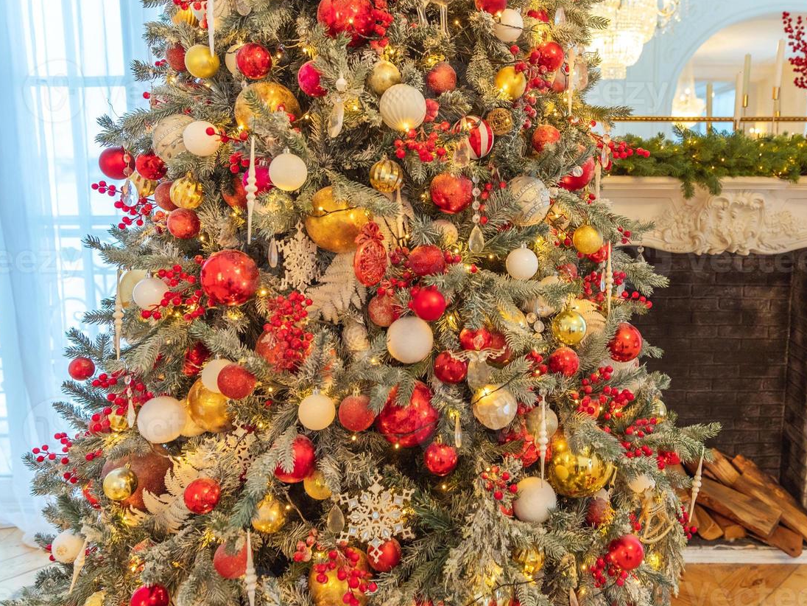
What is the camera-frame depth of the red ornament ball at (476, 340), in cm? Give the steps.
Opposite edges: (459, 339), (492, 339)
True size across the view ≈ 5.8 cm
Size in the image = 492 − 459 = 33 px
Focal length ≈ 680 px
Distance = focal length × true size / size in the image = 680 × 5.8 / 33 = 119.5 cm
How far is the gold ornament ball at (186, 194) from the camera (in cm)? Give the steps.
Opposite edges: (169, 192), (203, 193)
True size across the view ≈ 6.1 cm
Size in the image = √((203 − 169)² + (193 − 192)²) = 34 px
Distance = focal length × true size / size in the image = 680 × 6.1 / 34 = 122.0 cm
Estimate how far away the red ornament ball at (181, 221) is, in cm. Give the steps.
Opposite edges: (166, 223), (200, 223)
True size across the view ≈ 6.2 cm
Size in the image = 200 − 166 = 34 px
Distance = focal length × true size / size in the image = 680 × 6.2 / 34 = 124.0 cm
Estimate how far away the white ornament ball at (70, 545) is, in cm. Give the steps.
Opposite edges: (51, 544), (84, 544)
True size across the view ≈ 6.5 cm
Size in the image = 84 − 51 = 33 px
Distance = focal length × true size / size in the image = 680 × 6.5 / 33 = 133.9 cm
